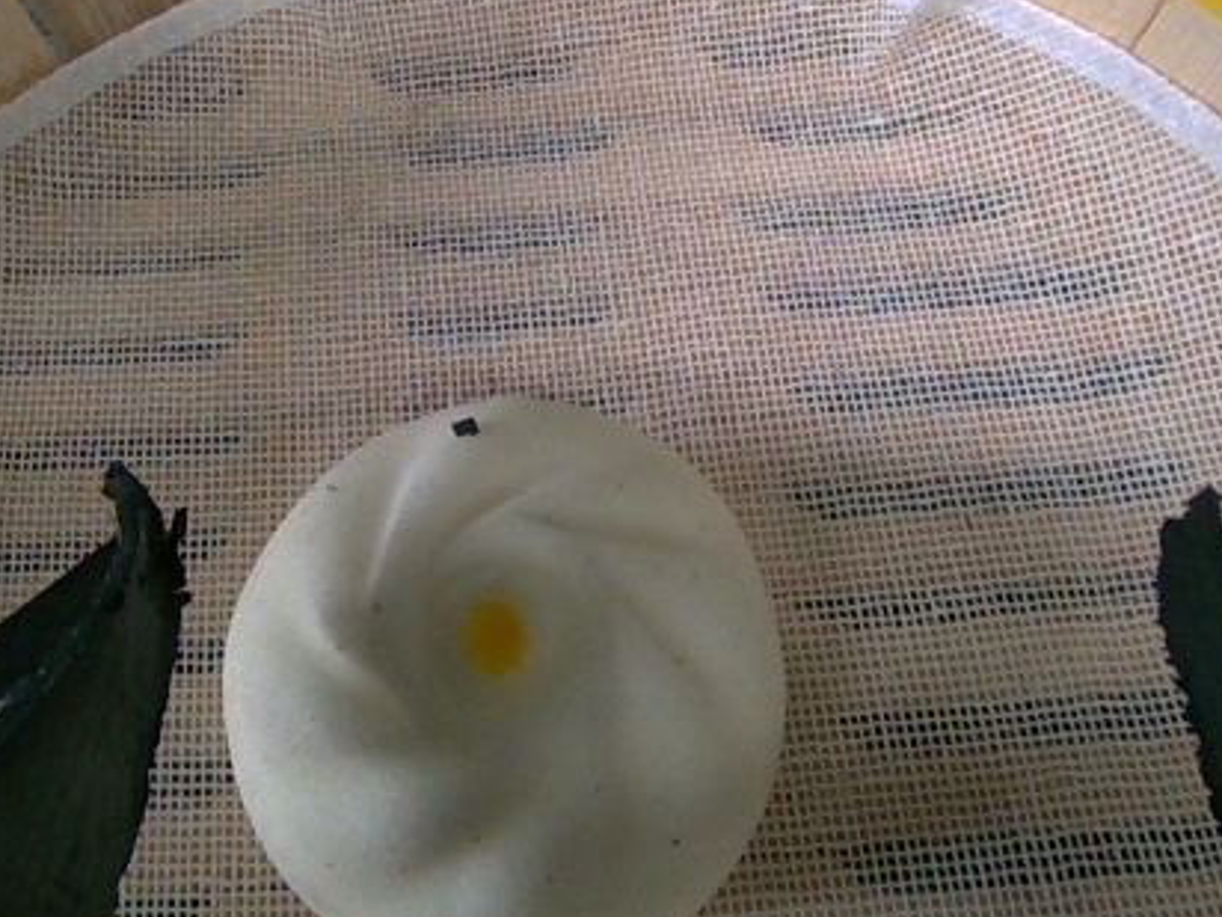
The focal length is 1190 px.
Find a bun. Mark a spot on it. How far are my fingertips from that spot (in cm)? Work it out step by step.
Where the fingertips would meet: at (654, 563), depth: about 10.2 cm
Bun: at (662, 511), depth: about 11.6 cm
Forward = object depth - fingertip depth = 11.6 - 10.2 = 1.4 cm
Right of the fingertips: about 0.2 cm
Down from the fingertips: about -0.2 cm
Straight-line distance = sqrt(forward^2 + right^2 + down^2) = sqrt(1.4^2 + 0.2^2 + (-0.2)^2) = 1.4 cm
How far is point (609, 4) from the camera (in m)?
0.165
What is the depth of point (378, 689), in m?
0.103
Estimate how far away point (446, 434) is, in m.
0.119
